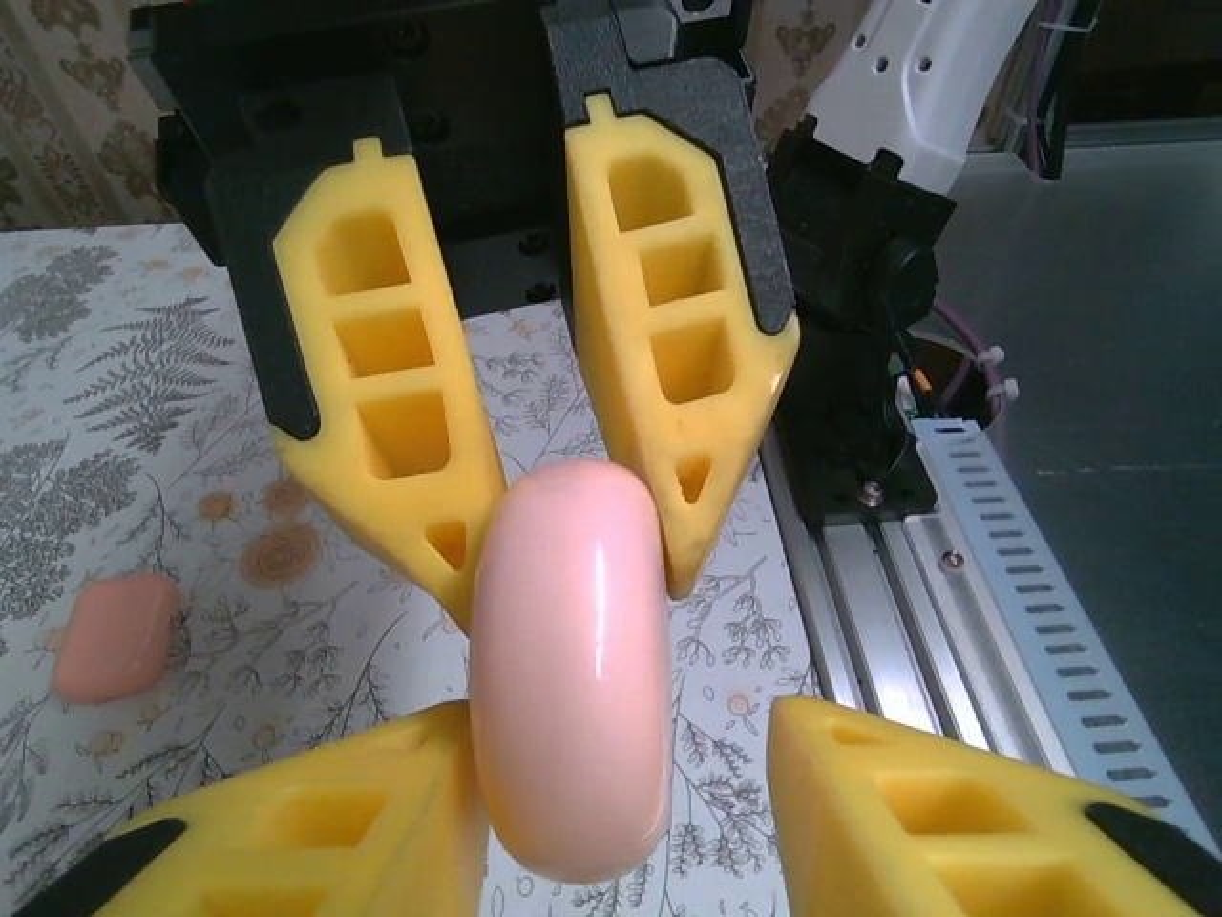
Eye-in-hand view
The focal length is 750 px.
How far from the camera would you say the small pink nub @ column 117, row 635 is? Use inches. 13 in
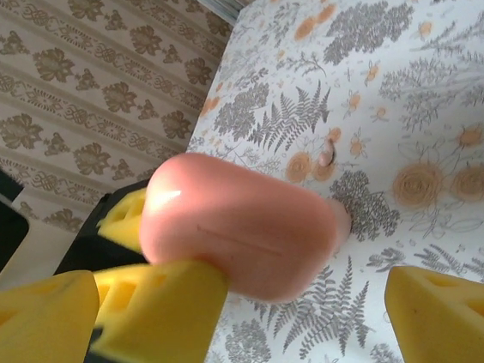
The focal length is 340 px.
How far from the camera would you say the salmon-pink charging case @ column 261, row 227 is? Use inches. 4 in
